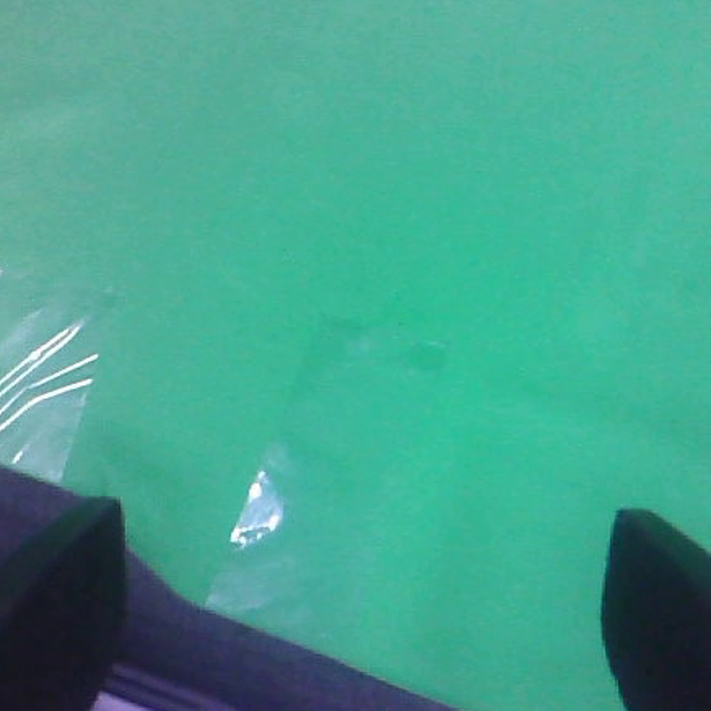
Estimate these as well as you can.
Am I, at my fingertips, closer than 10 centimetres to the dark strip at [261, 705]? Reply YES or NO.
NO
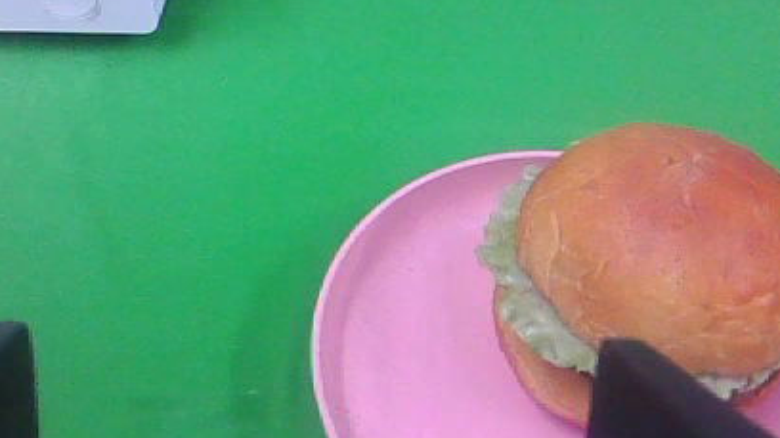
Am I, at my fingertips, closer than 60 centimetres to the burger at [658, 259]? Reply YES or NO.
YES
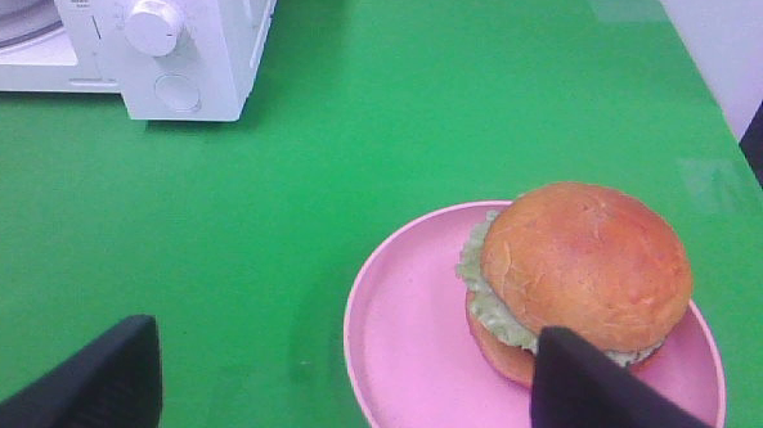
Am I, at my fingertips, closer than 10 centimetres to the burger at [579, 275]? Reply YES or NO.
NO
